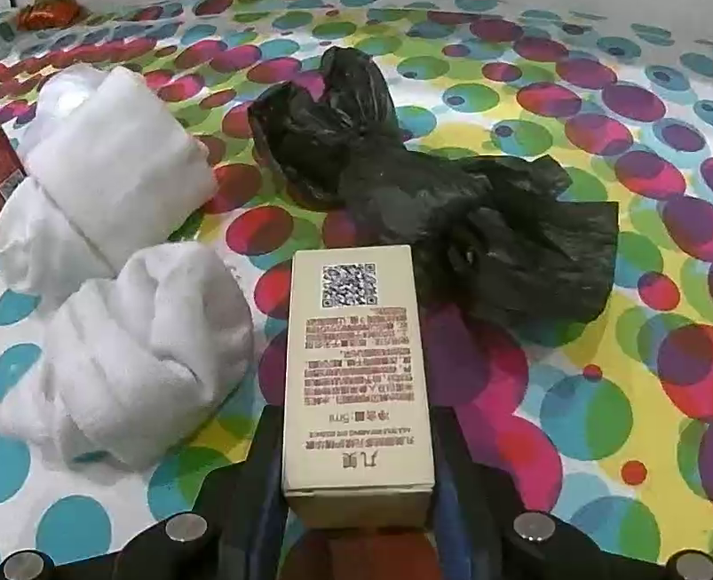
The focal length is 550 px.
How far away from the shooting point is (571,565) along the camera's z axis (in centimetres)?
6.8

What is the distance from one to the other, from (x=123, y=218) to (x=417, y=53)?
166 millimetres

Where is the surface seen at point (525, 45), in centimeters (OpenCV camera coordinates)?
(8.4, -12.2, 24.5)

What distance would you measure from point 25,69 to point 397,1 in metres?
0.269

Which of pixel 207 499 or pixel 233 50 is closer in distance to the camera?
pixel 207 499

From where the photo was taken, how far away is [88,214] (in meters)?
0.151

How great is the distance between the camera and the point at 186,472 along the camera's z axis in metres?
0.130

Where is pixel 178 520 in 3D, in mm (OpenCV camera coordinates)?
(-28, 37, 79)

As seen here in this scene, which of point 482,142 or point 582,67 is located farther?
point 582,67

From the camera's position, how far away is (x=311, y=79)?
24.3cm

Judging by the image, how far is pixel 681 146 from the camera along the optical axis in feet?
0.615

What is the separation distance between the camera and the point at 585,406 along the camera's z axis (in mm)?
128

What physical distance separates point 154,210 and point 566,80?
18.3 centimetres

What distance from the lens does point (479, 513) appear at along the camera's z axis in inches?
3.24

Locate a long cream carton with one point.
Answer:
[357,375]

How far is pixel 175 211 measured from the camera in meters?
0.172

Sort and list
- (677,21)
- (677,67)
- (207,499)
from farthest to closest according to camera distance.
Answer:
(677,21)
(677,67)
(207,499)

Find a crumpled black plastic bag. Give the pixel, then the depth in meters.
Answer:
[431,206], 0.133 meters
